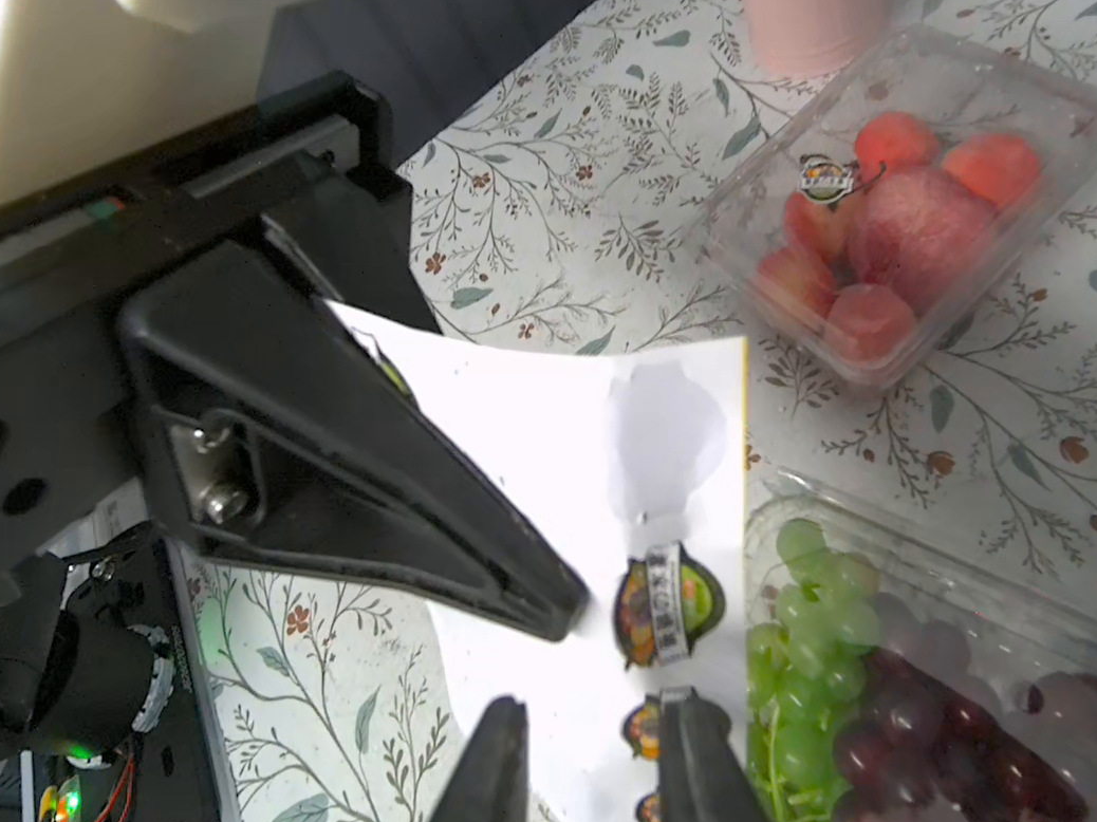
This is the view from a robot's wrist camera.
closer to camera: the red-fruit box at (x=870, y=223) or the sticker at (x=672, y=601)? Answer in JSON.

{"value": "sticker"}

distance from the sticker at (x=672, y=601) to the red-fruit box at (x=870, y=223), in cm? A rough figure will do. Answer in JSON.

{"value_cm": 26}

